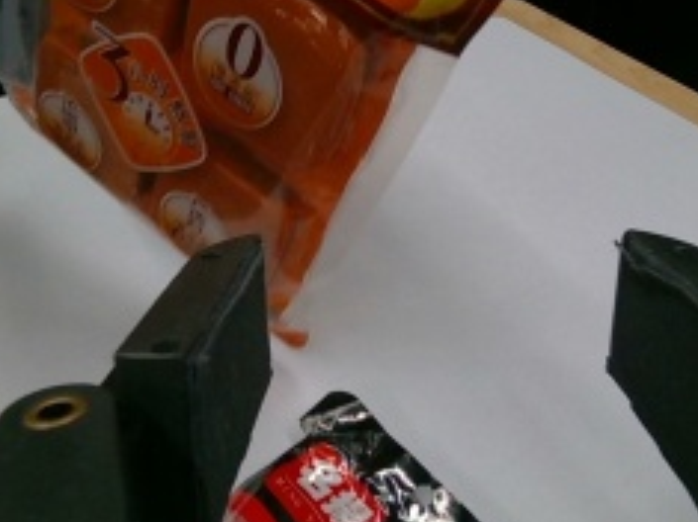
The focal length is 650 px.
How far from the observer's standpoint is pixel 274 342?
328 mm

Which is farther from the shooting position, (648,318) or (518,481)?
(518,481)

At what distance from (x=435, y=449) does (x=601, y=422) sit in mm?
76

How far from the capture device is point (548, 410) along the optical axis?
28.7 cm

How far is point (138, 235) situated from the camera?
1.251 ft

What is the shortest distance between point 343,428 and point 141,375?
0.210 m

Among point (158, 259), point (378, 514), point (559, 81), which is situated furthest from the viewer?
point (559, 81)

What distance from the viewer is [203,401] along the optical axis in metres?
0.073

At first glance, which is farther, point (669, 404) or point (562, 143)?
point (562, 143)

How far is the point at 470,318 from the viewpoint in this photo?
12.92 inches

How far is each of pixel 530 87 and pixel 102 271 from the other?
0.346 metres

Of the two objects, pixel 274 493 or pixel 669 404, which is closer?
pixel 669 404

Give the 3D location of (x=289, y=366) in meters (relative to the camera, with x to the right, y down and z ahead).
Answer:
(-0.028, 0.050, 0.310)

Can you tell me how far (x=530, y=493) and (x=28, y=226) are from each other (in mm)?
313

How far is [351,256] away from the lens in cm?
36.4

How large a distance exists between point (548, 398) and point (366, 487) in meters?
0.095

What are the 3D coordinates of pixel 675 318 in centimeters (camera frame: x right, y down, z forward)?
(4.3, 0.8, 8.3)

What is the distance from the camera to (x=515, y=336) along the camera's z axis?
1.045 ft

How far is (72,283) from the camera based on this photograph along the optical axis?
35.4cm

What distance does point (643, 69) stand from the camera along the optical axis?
1.778 ft

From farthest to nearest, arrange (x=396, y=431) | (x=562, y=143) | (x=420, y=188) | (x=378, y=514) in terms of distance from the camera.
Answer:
(x=562, y=143) → (x=420, y=188) → (x=396, y=431) → (x=378, y=514)

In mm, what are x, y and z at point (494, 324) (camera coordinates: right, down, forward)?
(74, 32, 325)

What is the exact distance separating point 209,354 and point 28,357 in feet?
0.933
